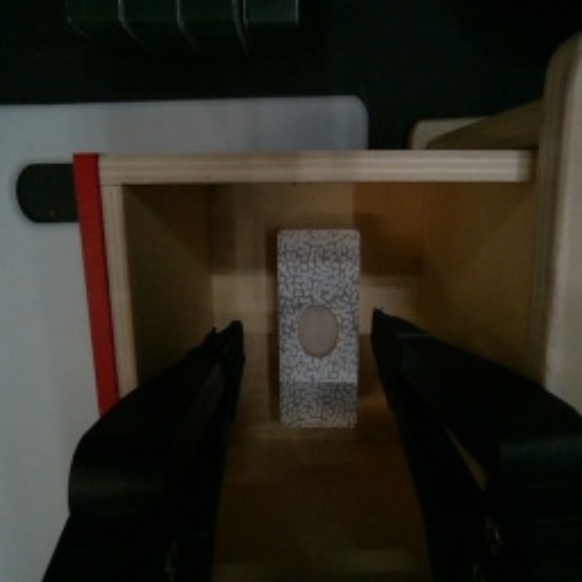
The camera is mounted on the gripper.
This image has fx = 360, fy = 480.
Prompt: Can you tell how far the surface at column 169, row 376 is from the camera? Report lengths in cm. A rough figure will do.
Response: 10

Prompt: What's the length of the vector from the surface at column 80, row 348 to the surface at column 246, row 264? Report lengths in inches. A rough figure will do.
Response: 4

